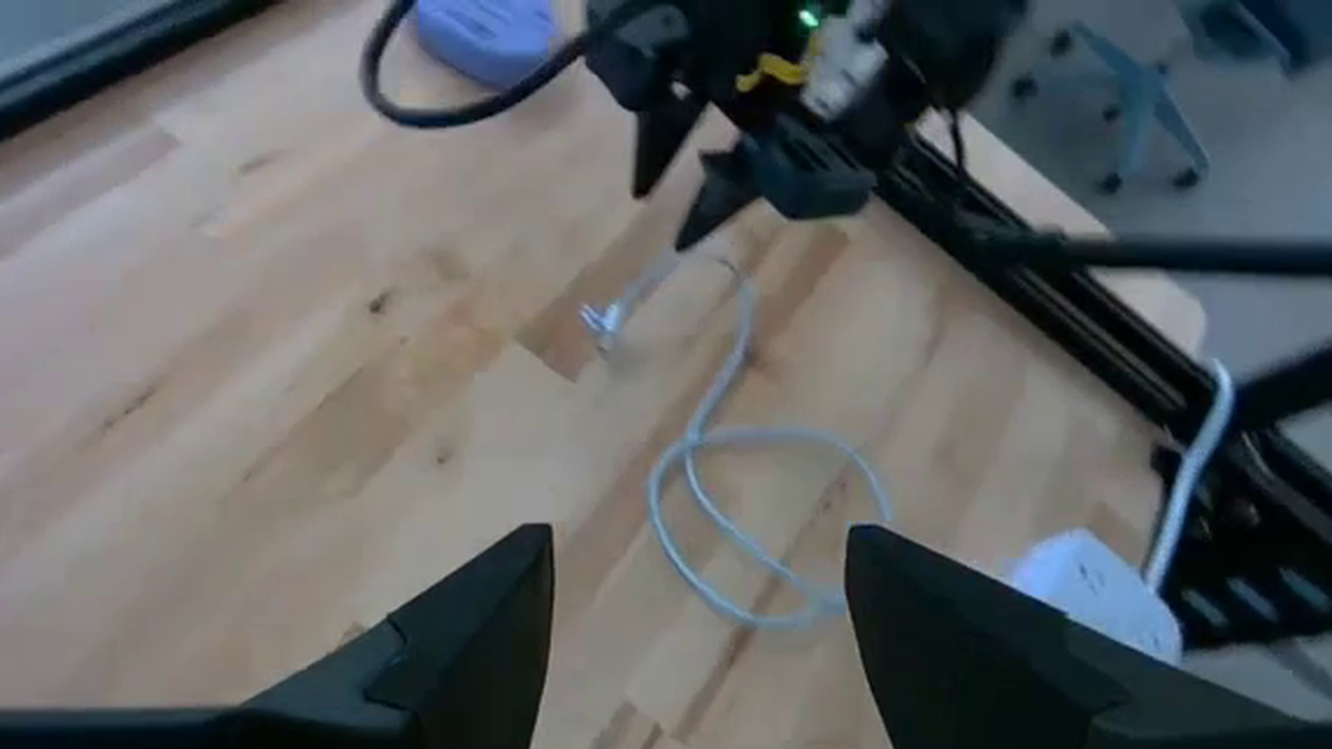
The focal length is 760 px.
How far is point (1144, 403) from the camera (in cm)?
61.3
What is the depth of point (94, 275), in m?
0.39
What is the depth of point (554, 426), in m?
0.45
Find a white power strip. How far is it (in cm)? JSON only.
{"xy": [1075, 573], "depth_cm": 47.4}
